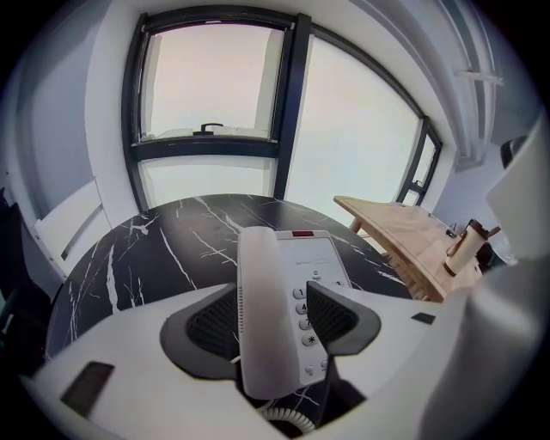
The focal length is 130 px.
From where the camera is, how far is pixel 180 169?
2.165ft

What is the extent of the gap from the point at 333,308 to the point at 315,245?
144 millimetres

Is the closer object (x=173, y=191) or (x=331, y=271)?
(x=331, y=271)

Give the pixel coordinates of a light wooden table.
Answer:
(404, 240)

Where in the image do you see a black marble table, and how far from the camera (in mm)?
(172, 240), 254 mm

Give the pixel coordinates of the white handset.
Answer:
(262,318)

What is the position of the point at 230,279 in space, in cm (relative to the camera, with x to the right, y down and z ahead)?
(-7.2, 10.1, 20.2)

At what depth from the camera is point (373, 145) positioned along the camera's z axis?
852mm

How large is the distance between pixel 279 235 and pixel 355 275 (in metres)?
0.187

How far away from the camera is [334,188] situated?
1.002 meters

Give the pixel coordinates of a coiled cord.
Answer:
[295, 417]

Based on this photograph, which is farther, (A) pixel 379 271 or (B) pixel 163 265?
(A) pixel 379 271

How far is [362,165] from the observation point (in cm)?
93.5

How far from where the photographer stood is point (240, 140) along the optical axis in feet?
2.099

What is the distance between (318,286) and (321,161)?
957 millimetres

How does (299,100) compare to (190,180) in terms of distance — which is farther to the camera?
(190,180)

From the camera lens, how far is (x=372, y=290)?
201 mm

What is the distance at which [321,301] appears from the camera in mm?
72

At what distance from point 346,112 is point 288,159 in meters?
0.592

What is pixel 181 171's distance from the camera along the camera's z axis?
2.187 feet

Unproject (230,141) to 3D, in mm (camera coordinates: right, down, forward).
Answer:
(-233, -431, 631)
